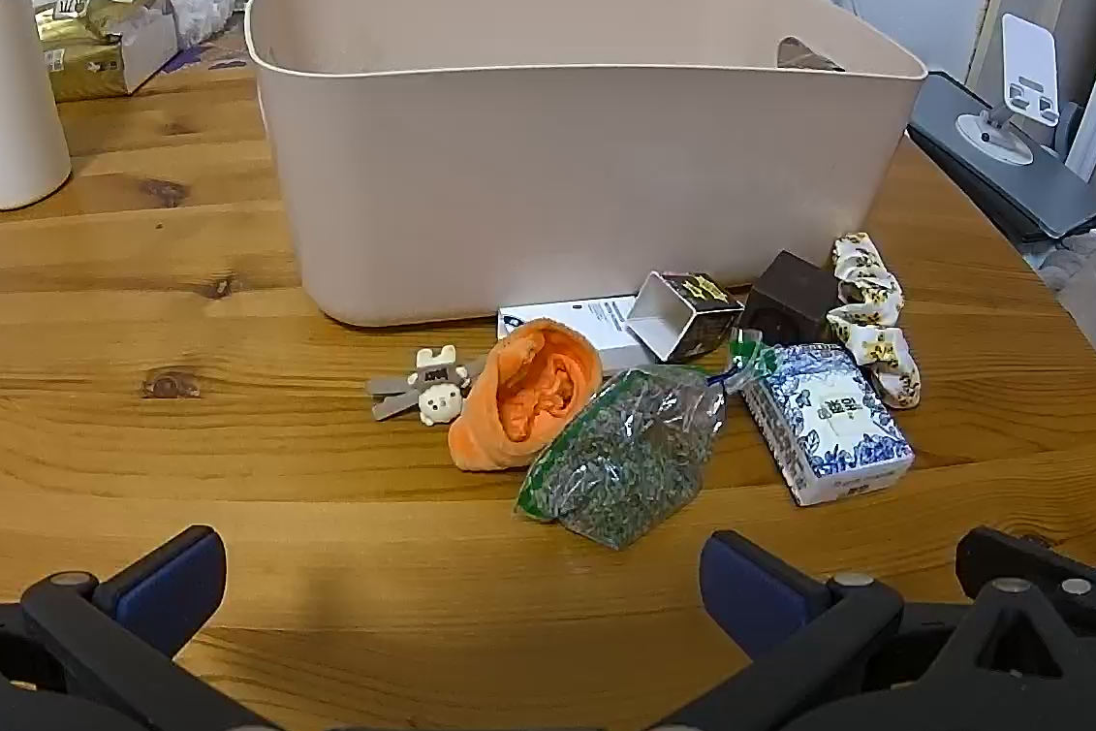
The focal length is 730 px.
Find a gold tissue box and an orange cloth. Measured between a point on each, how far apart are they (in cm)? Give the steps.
Gold tissue box: at (101, 46), depth ≈ 47.4 cm
Orange cloth: at (542, 373), depth ≈ 25.0 cm
Difference in the image plane ≈ 39.7 cm
Depth difference = 47.4 - 25.0 = 22.4 cm
Straight-line distance = √(difference in the image plane² + depth difference²) = √(39.7² + 22.4²) = 45.6 cm
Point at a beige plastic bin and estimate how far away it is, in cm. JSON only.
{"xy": [493, 129], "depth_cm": 22.8}
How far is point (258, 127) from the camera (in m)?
0.446
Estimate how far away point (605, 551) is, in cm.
22.6
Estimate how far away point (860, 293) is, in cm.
26.7
